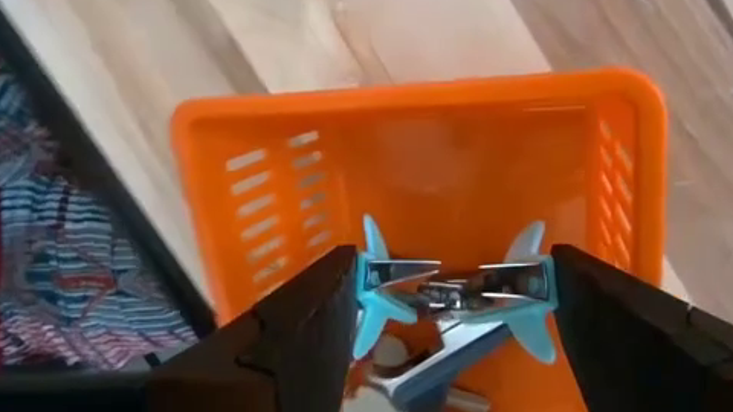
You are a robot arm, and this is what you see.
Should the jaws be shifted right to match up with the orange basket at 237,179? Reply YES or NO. NO.
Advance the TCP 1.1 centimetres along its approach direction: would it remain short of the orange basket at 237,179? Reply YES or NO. YES.
